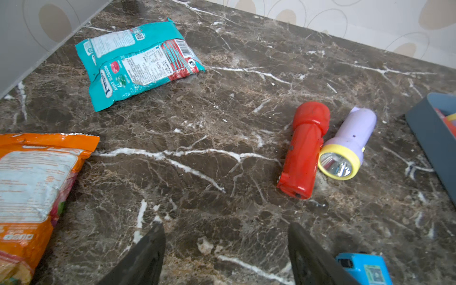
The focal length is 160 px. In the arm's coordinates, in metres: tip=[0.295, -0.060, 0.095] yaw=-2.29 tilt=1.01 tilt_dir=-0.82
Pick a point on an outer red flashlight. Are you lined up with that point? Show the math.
Outer red flashlight: at (311, 121)
Spot straight below the gripper: (212, 237)
Error right in the image ≈ 0.121 m
Error up in the image ≈ 0.123 m
Image right, in the arm's axes = (cos(yaw), sin(yaw)) = (cos(-2.29), sin(-2.29)) = (-0.659, -0.752)
Image up, in the arm's axes = (-sin(yaw), cos(yaw)) = (0.752, -0.659)
Move = error right × image right + error up × image up = 0.121 × (-0.659, -0.752) + 0.123 × (0.752, -0.659) = (0.013, -0.172) m
Target = tip + move = (0.295, -0.060) + (0.013, -0.172) = (0.308, -0.232) m
Length of the move = √(0.013² + (-0.172)²) = 0.172 m
Lined up (within 0.02 m)? 0.172 ≥ 0.02, so no
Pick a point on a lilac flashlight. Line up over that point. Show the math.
Lilac flashlight: at (341, 152)
Spot straight below the gripper: (212, 237)
Error right in the image ≈ 0.143 m
Error up in the image ≈ 0.080 m
Image right, in the arm's axes = (cos(yaw), sin(yaw)) = (cos(-2.29), sin(-2.29)) = (-0.659, -0.752)
Image up, in the arm's axes = (-sin(yaw), cos(yaw)) = (0.752, -0.659)
Move = error right × image right + error up × image up = 0.143 × (-0.659, -0.752) + 0.080 × (0.752, -0.659) = (-0.034, -0.160) m
Target = tip + move = (0.295, -0.060) + (-0.034, -0.160) = (0.261, -0.220) m
Length of the move = √((-0.034)² + (-0.160)²) = 0.164 m
Already lined up (within 0.02 m)? 0.164 ≥ 0.02, so no
